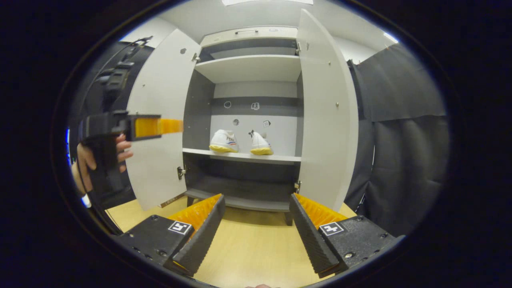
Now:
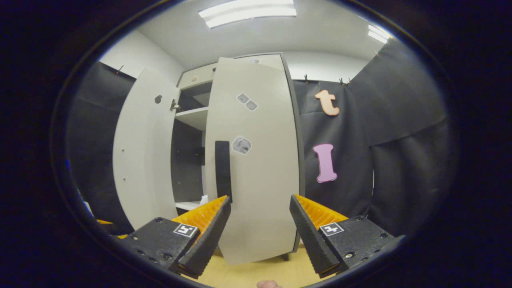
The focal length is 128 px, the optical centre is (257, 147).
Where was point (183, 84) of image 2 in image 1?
[205, 43]
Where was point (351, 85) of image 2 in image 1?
[360, 67]
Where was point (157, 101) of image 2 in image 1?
[181, 52]
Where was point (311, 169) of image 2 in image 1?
hidden
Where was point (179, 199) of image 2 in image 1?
[187, 144]
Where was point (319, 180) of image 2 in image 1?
hidden
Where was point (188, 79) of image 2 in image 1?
[211, 39]
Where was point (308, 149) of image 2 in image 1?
hidden
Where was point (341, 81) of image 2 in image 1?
[351, 61]
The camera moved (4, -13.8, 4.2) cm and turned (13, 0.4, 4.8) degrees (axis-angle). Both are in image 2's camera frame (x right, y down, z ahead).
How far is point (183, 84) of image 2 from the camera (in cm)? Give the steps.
Match in image 1: (205, 43)
Lens distortion: too large to triangulate
Depth ≈ 48.6 cm
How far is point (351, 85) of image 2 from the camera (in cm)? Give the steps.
Match in image 1: (360, 67)
Lens distortion: too large to triangulate
Depth ≈ 84.7 cm
